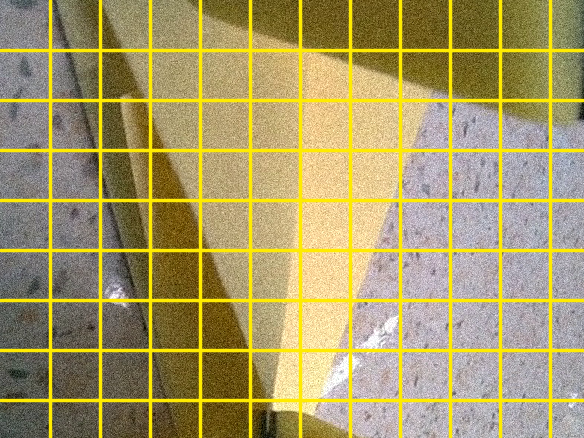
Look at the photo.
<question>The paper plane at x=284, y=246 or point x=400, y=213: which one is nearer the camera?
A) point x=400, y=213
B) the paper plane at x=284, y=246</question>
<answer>B</answer>
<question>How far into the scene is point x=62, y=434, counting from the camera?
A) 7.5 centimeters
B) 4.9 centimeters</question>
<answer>A</answer>
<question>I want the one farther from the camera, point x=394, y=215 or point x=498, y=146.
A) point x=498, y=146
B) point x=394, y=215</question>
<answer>A</answer>
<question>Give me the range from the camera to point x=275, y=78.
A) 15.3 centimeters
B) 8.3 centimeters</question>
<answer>B</answer>
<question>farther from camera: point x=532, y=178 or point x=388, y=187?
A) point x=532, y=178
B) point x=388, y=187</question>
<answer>A</answer>
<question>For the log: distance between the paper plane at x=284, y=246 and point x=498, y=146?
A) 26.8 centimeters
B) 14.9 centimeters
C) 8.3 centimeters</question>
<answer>C</answer>
